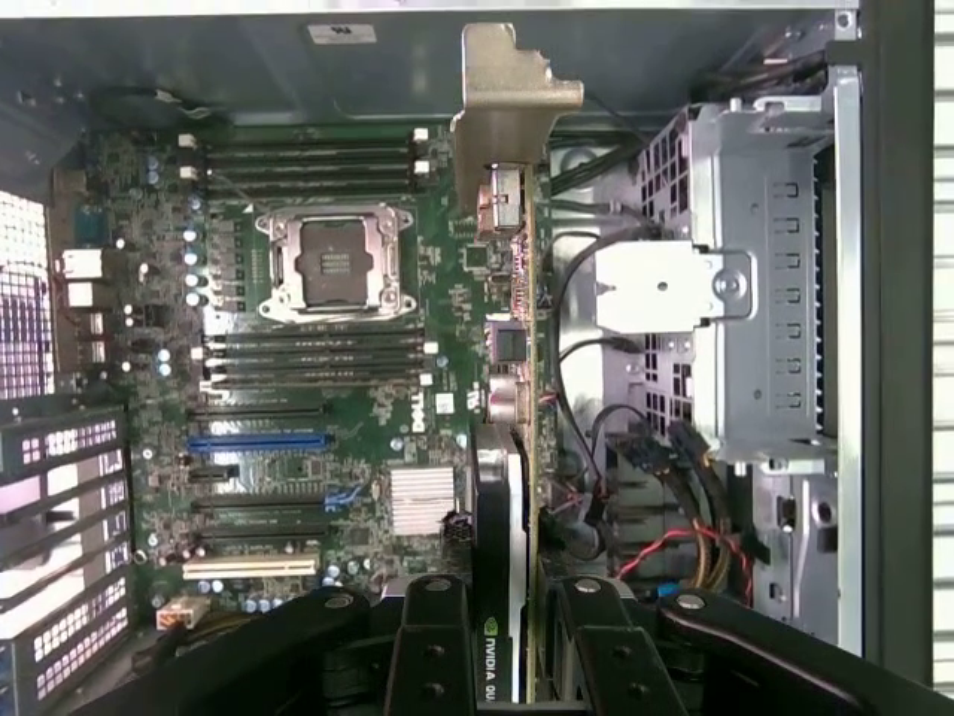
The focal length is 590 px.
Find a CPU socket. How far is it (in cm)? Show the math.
Location: (336, 257)
Edge pixels: (271, 265), (398, 261)
Size in the image = sqrt((398 - 271)^2 + (265 - 261)^2) = 127 px
Physical size: about 8.2 cm
Distance from the camera = focal length * physical size / size in the image = 590 * 8.2 / 127 = 38.1 cm
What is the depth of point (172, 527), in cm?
38.9
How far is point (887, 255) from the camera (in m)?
0.249
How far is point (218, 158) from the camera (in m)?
0.376
